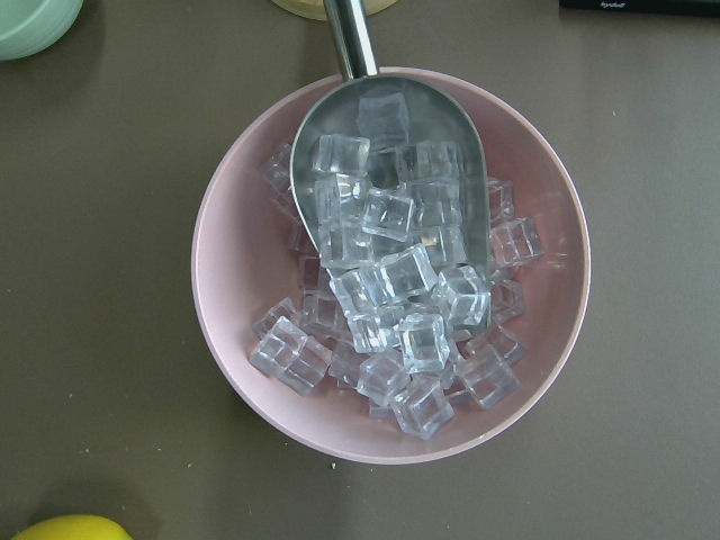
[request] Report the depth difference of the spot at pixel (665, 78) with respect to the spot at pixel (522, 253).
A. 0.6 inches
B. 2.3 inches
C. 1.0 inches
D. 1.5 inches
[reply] B.
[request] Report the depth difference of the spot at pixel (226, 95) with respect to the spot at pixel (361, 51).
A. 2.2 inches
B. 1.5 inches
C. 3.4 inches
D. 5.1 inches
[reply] D.
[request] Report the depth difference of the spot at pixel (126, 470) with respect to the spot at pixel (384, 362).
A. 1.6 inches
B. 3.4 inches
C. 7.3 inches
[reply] B.
